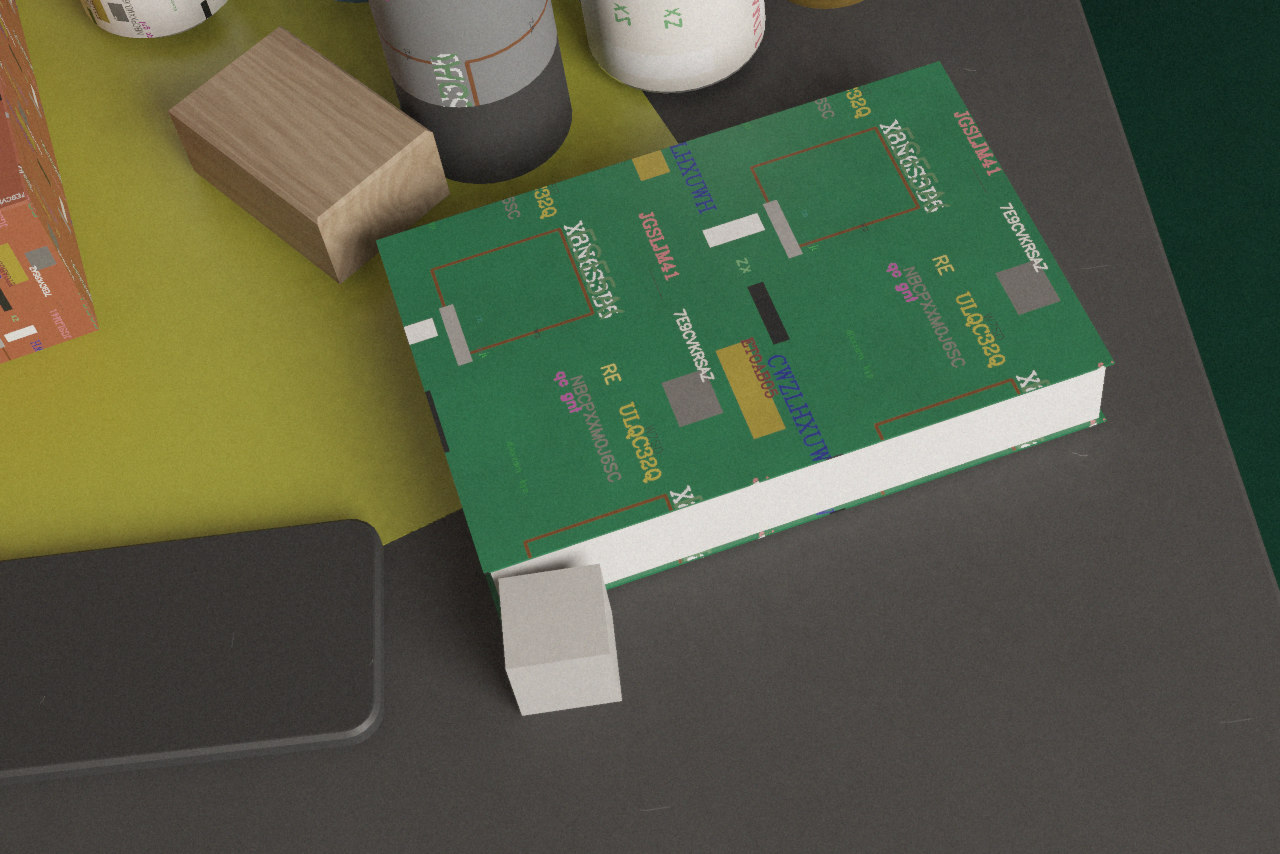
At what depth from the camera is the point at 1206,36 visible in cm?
169.7

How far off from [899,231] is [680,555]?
12.7cm

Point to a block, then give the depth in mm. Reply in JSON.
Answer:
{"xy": [310, 152], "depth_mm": 693}

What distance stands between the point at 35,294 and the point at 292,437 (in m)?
0.10

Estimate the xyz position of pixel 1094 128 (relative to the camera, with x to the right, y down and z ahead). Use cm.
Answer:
(15.8, -10.4, 70.8)

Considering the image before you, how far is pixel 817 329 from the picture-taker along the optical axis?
0.63 m

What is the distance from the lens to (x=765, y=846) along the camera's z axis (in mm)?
574

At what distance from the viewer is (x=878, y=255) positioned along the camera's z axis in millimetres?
646

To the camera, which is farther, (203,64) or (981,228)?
(203,64)

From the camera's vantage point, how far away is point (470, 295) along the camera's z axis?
0.66 metres

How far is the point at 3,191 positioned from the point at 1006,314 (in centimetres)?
32.1

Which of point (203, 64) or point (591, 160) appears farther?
point (203, 64)

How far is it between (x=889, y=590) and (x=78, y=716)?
0.25 m

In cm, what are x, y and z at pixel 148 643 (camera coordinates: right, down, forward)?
(-15.1, 6.6, 62.3)

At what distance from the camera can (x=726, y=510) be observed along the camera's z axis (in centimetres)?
61.4

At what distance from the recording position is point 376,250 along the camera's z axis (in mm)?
708

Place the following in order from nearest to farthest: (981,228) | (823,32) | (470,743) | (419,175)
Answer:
1. (470,743)
2. (981,228)
3. (419,175)
4. (823,32)

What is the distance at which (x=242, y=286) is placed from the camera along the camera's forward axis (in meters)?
0.71
